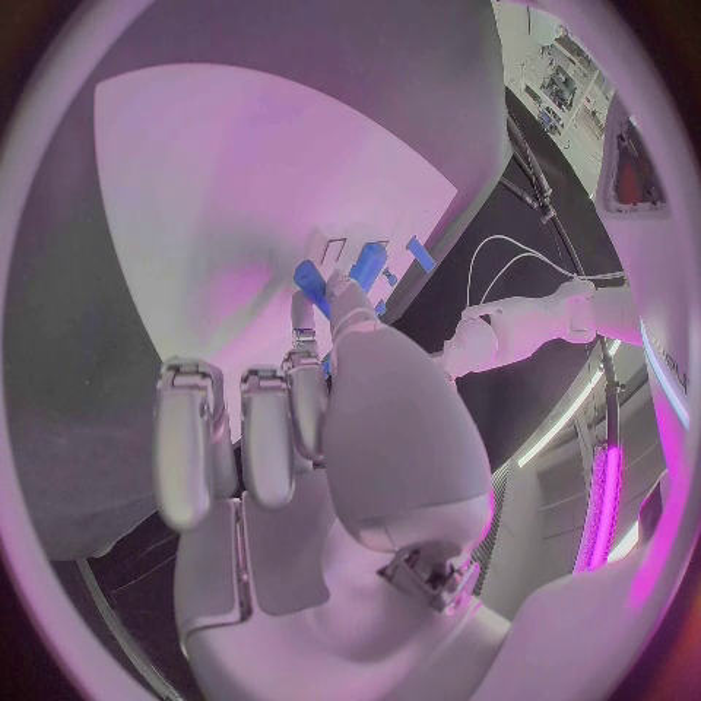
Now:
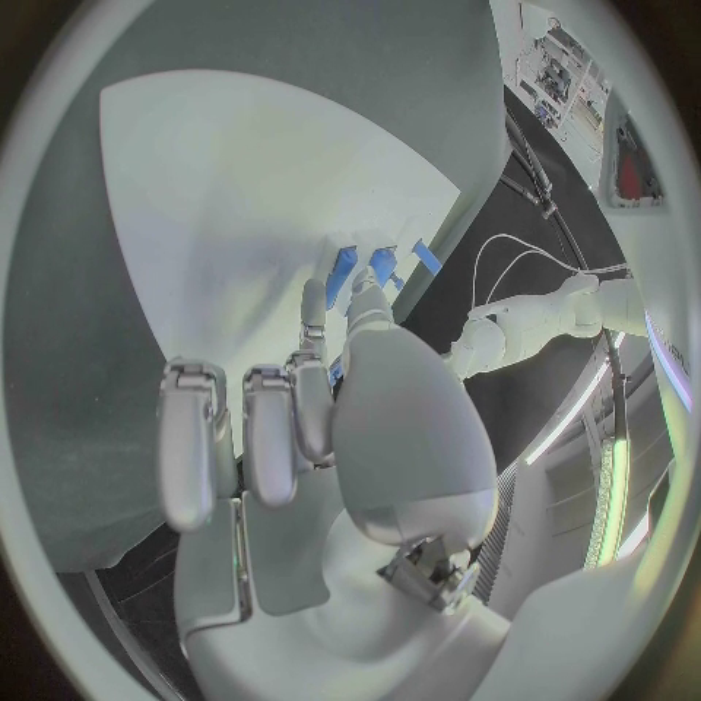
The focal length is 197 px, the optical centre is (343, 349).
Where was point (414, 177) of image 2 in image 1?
[410, 175]
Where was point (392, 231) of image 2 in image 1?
[384, 226]
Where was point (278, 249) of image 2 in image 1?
[271, 243]
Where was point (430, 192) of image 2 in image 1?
[426, 190]
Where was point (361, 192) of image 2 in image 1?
[356, 188]
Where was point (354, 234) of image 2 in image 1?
[344, 227]
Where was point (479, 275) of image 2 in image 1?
[474, 275]
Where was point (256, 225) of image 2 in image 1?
[250, 219]
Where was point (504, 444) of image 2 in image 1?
[496, 446]
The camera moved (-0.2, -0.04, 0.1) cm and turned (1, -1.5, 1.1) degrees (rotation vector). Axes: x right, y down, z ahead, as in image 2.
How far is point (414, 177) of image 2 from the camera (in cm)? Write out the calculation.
Match in image 1: (410, 175)
Lens distortion: too large to triangulate
Depth by eye ≈ 14.2 cm
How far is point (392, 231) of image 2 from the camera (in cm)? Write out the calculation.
Match in image 1: (384, 226)
Lens distortion: too large to triangulate
Depth by eye ≈ 18.3 cm
